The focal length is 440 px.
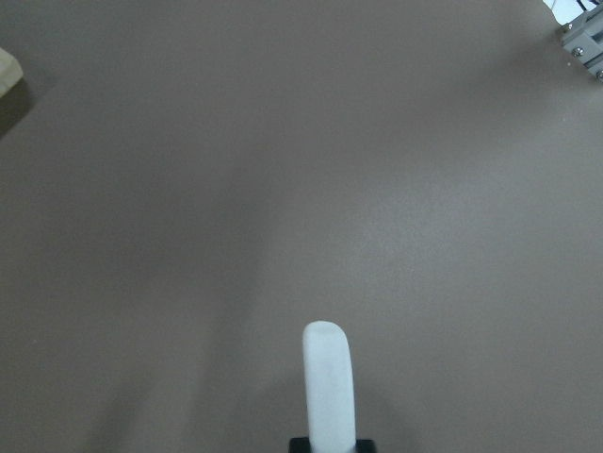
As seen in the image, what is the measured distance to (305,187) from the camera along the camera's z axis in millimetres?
284

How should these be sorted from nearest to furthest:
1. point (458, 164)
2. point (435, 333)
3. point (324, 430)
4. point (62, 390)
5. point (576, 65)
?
point (324, 430)
point (62, 390)
point (435, 333)
point (458, 164)
point (576, 65)

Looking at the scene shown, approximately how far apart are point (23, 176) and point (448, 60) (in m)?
0.314

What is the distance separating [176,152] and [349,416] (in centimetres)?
18.2

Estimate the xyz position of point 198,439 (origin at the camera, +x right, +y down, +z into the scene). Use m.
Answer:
(-0.054, 0.109, 0.228)

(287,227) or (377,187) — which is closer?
(287,227)

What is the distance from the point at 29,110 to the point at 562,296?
15.00 inches

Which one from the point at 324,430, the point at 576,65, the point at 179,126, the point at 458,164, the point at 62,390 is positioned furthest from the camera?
the point at 576,65

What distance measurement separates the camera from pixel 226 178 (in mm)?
267

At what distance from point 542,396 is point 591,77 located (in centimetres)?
30.3

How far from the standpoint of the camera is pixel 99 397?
21.7cm

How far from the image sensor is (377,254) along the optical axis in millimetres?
290

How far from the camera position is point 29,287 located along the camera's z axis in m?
0.218

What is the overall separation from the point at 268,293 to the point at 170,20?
0.603ft

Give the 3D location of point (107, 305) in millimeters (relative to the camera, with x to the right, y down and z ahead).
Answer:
(-101, 40, 228)

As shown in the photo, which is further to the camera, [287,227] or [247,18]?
[247,18]

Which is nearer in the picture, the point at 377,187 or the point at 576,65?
the point at 377,187

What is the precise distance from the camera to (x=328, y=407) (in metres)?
0.142

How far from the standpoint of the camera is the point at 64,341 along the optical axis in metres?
0.218

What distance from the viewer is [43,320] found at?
8.53 inches

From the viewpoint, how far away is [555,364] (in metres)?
0.320

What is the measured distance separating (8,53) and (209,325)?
18.7 cm

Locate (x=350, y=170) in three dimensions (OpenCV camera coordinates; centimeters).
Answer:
(3.3, -4.0, 29.9)
